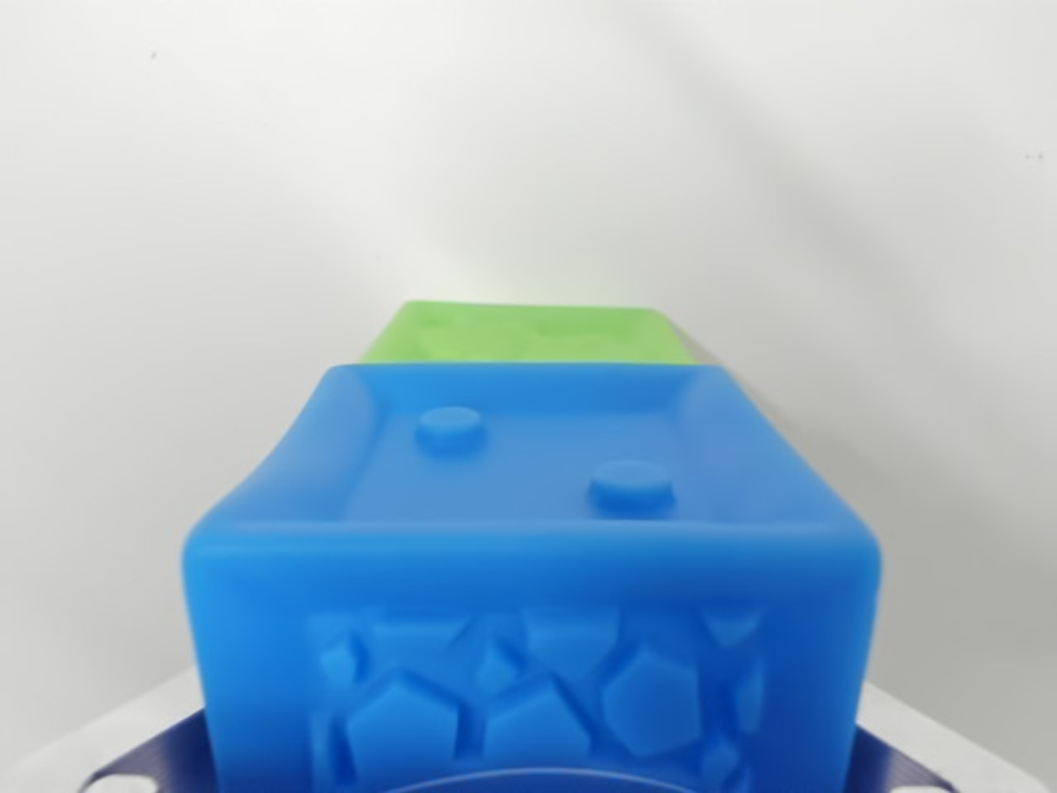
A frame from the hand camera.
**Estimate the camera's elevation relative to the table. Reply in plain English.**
The lens's height over the table is 0.172m.

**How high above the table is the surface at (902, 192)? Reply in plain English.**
Relative to the table, the height of the surface at (902, 192) is 0.000m.

